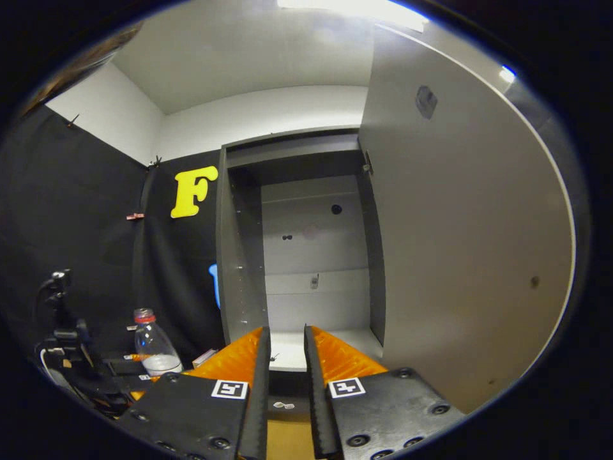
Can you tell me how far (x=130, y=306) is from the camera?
2.411 ft

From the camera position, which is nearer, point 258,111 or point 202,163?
point 202,163

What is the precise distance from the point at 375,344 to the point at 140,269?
3.863 feet

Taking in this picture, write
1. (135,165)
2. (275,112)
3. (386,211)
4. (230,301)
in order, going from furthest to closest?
(275,112), (135,165), (230,301), (386,211)

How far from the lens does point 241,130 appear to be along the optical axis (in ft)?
3.920

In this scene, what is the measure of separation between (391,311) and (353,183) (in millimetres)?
537

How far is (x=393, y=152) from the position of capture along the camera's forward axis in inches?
10.91

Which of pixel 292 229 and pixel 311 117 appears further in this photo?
pixel 311 117

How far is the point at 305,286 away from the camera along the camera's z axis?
2.166 ft

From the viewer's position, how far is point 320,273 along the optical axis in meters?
0.665

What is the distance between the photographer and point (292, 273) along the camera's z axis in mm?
674

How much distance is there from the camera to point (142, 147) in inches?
40.99

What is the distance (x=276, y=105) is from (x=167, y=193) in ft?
3.419

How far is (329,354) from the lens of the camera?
10.1 cm

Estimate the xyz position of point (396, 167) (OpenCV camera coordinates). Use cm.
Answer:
(14.0, -10.7, 28.0)

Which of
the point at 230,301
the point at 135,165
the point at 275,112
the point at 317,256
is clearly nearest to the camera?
the point at 230,301

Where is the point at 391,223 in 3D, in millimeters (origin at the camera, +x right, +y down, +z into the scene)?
(150, -14, 341)

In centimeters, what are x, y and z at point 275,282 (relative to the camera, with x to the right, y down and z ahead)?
(-10.4, 20.2, 67.4)

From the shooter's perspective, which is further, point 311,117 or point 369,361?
point 311,117

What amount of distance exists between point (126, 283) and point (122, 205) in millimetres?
510

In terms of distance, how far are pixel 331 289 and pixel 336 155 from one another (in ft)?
1.528

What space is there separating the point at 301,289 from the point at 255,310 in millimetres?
178

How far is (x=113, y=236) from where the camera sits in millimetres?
722
